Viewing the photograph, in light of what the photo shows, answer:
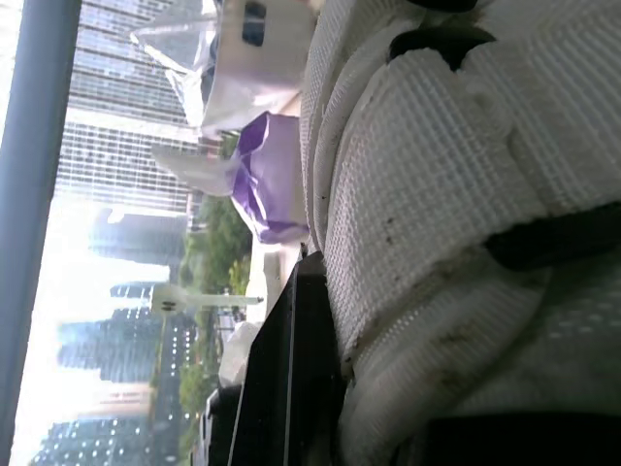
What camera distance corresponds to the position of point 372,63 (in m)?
0.068

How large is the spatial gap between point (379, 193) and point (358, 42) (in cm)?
3.5

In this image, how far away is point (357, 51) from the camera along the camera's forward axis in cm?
7.3

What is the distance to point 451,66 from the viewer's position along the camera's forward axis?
0.185ft

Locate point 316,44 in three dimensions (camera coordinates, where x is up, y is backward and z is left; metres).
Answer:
(0.041, -0.083, -0.001)

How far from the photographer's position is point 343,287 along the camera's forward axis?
0.202ft

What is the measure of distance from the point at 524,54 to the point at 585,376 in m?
0.047

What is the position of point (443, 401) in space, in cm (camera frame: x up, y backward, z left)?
(-2.5, -5.5, -1.9)

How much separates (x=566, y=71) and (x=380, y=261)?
36 millimetres

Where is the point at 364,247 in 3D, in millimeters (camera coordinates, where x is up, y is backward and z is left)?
(-2, -57, -8)

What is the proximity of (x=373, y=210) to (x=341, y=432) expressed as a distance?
0.112 ft

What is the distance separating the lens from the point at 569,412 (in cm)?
5.3

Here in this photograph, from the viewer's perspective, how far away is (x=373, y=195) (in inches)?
2.24

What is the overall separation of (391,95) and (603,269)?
38 millimetres

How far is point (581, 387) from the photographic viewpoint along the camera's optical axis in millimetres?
53

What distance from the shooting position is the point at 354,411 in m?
0.056

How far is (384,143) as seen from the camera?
0.057m
